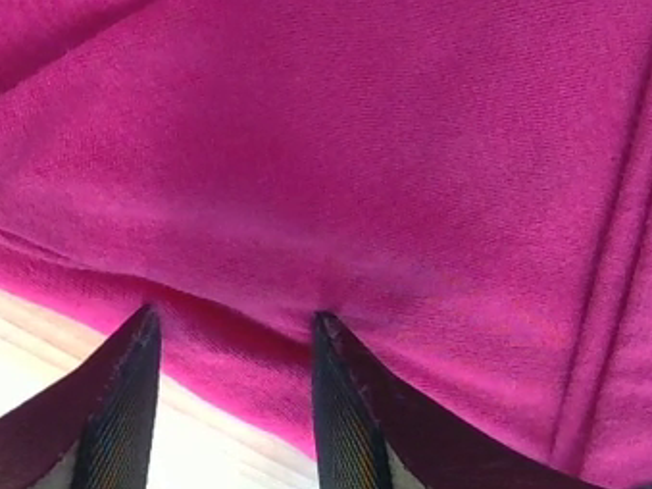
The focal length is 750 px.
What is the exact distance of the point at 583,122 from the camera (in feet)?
0.393

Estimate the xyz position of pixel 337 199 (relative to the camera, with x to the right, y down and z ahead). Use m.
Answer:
(0.002, -0.008, 0.130)

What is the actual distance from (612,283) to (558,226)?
0.053ft

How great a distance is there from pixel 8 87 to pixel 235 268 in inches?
2.03

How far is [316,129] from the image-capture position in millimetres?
122

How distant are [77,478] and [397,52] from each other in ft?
0.246

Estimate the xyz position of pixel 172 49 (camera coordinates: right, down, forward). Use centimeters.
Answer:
(-2.4, -3.0, 11.3)

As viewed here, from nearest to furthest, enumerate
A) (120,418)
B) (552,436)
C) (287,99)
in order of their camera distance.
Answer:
(120,418) → (287,99) → (552,436)

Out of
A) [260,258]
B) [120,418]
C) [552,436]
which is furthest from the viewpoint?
[552,436]

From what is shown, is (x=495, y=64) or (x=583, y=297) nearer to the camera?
(x=495, y=64)

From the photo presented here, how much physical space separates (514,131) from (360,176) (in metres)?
0.025

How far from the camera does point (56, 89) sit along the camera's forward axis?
0.380ft

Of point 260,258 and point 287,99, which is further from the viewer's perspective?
point 260,258

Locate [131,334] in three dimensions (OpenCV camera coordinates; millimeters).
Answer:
(-33, 15, 125)

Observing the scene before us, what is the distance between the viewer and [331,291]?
0.473 ft

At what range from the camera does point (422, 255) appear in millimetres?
136

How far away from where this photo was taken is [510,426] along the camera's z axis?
0.165m

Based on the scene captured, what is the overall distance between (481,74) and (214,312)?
7.1cm

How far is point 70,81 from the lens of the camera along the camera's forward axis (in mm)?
115

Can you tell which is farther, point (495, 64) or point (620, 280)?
point (620, 280)

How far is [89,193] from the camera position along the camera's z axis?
0.413 ft

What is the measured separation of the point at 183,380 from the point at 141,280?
3.0 centimetres

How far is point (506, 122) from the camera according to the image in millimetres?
120
